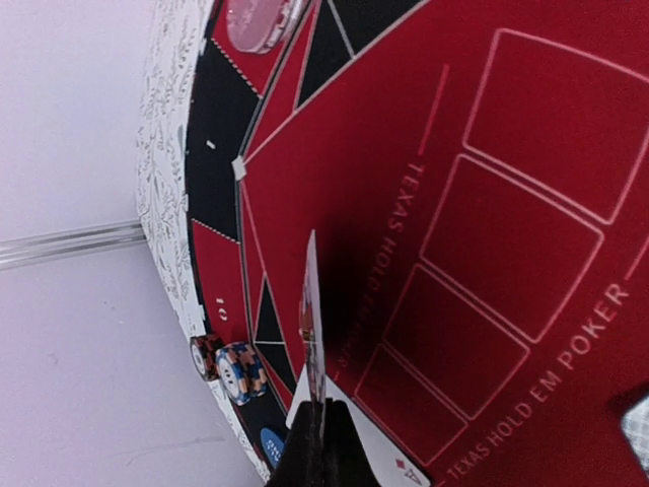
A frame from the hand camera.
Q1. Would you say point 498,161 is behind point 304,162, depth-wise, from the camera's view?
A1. No

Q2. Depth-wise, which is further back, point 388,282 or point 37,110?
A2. Point 37,110

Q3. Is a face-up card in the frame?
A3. Yes

